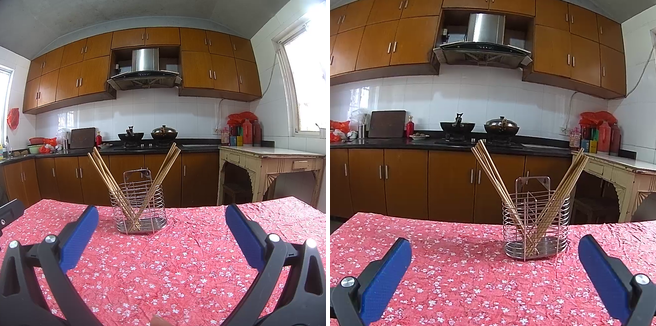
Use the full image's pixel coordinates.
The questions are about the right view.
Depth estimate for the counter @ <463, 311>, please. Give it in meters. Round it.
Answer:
0.24
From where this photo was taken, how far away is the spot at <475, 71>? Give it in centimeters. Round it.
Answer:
197
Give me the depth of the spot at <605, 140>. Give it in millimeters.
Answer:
1814
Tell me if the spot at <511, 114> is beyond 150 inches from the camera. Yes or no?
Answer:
no
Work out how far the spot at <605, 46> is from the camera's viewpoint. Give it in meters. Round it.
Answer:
1.68
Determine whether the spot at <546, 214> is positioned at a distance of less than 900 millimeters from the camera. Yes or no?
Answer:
yes
